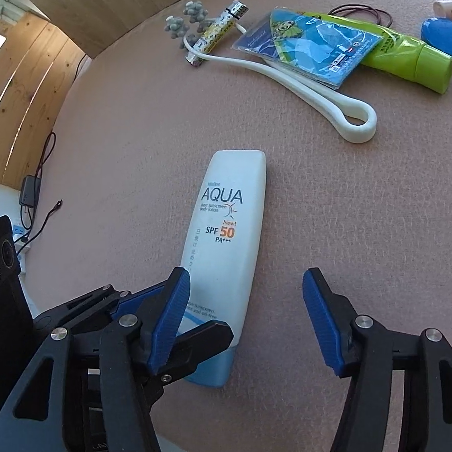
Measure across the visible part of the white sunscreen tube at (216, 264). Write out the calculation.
True span ~ 4.2 cm
Edge pixels: (181, 258), (254, 272)
Apparent span = sqrt((254 - 181)**2 + (272 - 258)**2) = 74 px
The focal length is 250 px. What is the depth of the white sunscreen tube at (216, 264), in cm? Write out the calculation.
Distance = focal length * true span / apparent span = 250 * 4.2 / 74 = 14.2 cm
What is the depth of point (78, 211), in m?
0.271
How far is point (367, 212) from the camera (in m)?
0.121
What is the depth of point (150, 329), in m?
0.072
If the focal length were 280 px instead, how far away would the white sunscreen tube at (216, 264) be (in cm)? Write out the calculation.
Distance = focal length * true span / apparent span = 280 * 4.2 / 74 = 15.9 cm
